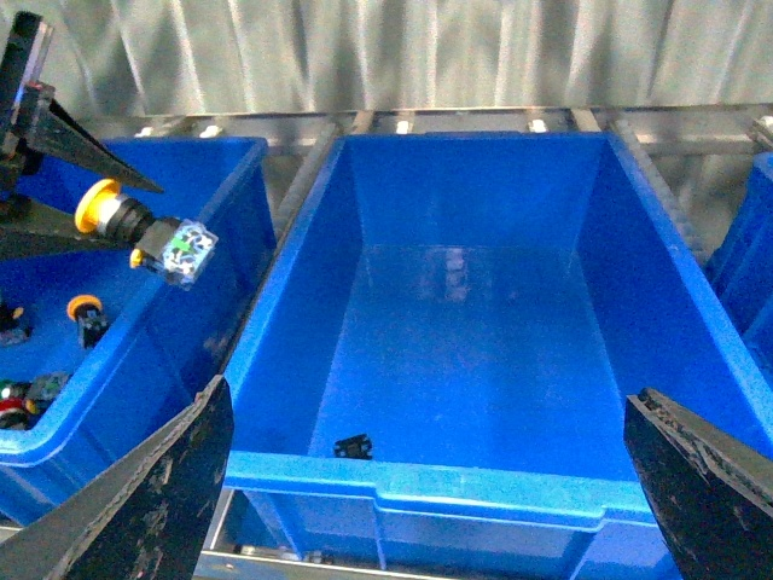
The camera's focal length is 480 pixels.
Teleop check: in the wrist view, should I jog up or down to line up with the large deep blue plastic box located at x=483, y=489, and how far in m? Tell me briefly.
Looks like 0.150 m down.
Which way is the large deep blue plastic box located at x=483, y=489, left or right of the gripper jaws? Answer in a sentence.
The answer is right.
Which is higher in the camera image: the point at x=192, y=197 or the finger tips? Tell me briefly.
In the camera image, the point at x=192, y=197 appears higher than the finger tips.
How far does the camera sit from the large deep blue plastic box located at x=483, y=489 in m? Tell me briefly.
Somewhere near 0.258 m.
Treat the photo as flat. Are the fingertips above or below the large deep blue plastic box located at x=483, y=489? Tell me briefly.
The fingertips appear above the large deep blue plastic box located at x=483, y=489 in the photo.
